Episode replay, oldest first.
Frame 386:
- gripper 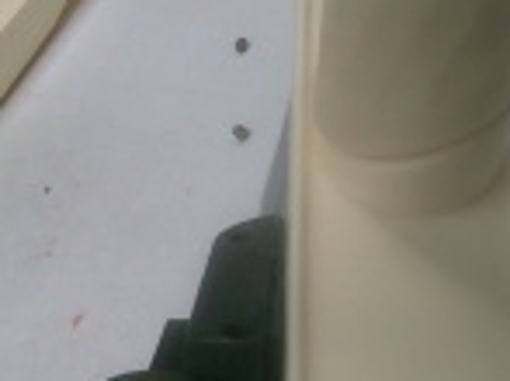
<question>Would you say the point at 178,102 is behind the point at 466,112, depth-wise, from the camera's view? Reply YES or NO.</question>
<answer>YES</answer>
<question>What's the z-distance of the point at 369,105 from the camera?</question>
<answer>83 mm</answer>
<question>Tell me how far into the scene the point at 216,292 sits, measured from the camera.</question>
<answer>90 mm</answer>
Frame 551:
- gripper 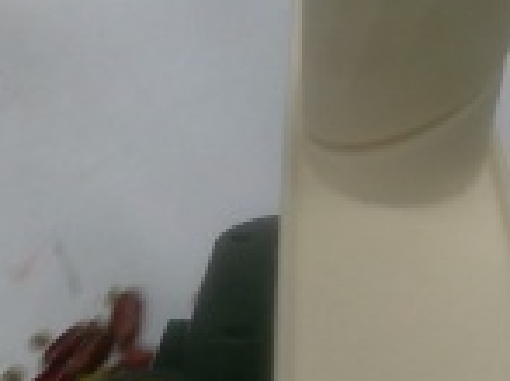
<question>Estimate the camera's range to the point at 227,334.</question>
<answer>83 mm</answer>
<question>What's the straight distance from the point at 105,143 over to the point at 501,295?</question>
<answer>205 mm</answer>
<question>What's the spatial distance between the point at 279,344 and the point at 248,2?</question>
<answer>273 mm</answer>
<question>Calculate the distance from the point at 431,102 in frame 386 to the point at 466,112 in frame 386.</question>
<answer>4 mm</answer>
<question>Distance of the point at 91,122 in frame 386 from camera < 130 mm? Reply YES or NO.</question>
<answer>NO</answer>
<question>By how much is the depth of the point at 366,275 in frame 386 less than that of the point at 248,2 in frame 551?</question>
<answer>251 mm</answer>
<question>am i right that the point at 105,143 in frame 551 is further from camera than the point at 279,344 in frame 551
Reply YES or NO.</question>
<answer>YES</answer>
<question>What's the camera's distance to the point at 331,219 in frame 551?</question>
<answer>91 mm</answer>
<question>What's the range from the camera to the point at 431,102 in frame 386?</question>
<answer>79 mm</answer>
